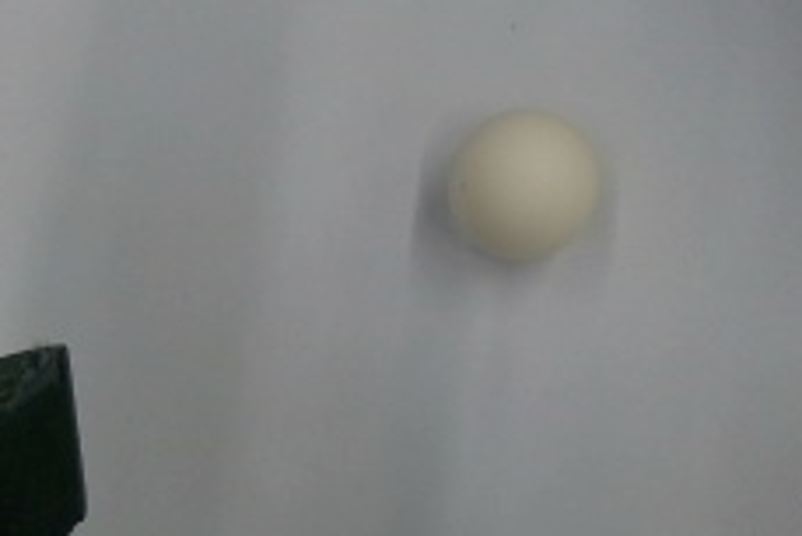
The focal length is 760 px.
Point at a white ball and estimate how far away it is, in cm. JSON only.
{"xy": [523, 173], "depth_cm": 19.1}
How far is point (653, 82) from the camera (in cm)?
22.8
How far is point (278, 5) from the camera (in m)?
0.25
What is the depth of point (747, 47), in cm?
22.5
